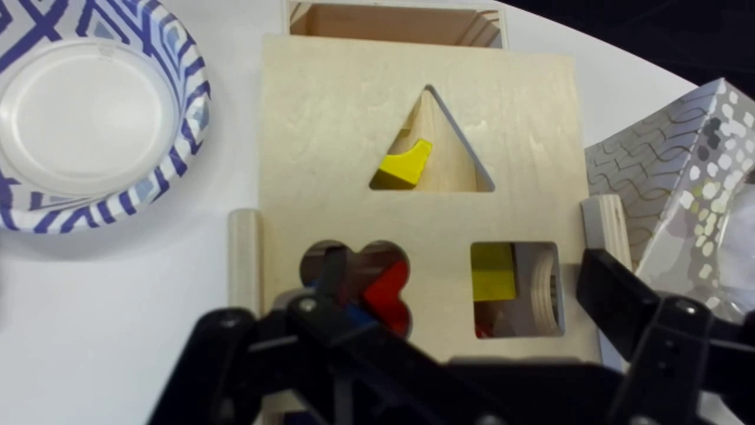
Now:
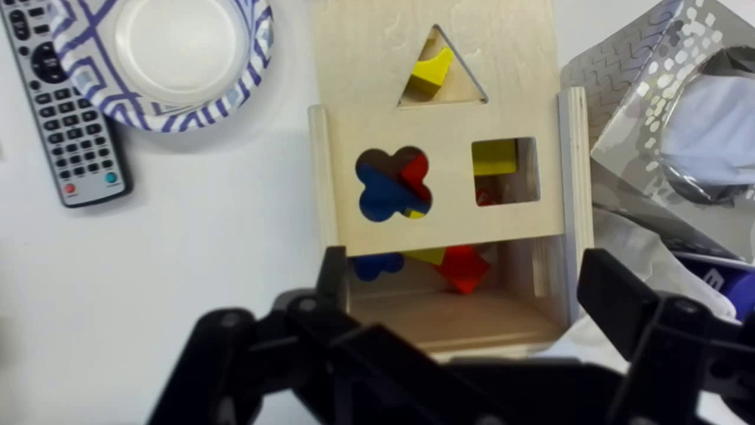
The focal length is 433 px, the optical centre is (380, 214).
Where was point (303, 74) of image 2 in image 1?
[247, 164]
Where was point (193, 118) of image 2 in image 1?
[83, 215]
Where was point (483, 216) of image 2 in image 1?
hidden
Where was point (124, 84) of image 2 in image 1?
[1, 167]
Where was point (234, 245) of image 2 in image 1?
[128, 392]
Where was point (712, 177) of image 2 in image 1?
out of view
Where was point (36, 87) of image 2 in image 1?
out of view
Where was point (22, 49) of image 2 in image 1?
out of view
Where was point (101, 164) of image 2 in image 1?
out of view
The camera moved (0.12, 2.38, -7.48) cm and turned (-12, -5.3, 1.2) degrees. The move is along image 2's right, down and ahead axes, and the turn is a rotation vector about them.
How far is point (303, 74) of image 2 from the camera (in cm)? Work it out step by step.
Match in image 1: (247, 164)
Lens distortion: small
With the camera's turn undone = (247, 164) rotated by (12, 5.3, -1.2) degrees = (283, 73)
Shift in x = 283 - 303 = -20 px
Pixels from centre = 283 - 380 = -97 px
Depth = (focal length * move right - pixels from centre * move ahead) / shift = (433 * 0.12 - (-97) * (-7.48)) / (-20) = (51.96 - 725.56) / (-20) = -673.6 / (-20) = 33.7 cm
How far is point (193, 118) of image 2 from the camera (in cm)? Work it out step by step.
Match in image 1: (83, 215)
Lens distortion: small
With the camera's turn undone = (83, 215) rotated by (12, 5.3, -1.2) degrees = (133, 131)
Shift in x = 133 - 193 = -60 px
Pixels from centre = 133 - 380 = -247 px
Depth = (focal length * move right - pixels from centre * move ahead) / shift = (433 * 0.12 - (-247) * (-7.48)) / (-60) = (51.96 - 1847.56) / (-60) = -1795.6 / (-60) = 29.9 cm
